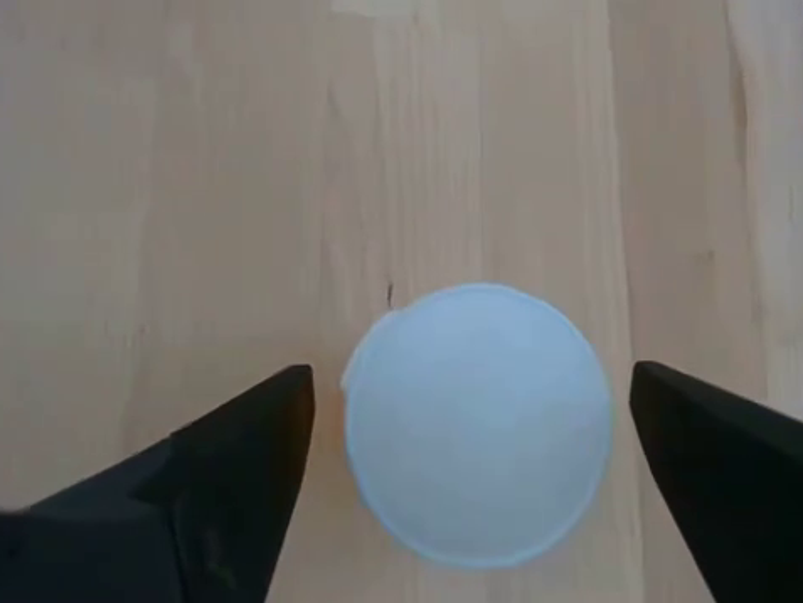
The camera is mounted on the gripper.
[INFO] the orange medicine bottle at (x=477, y=425)_width: 4.3 centimeters
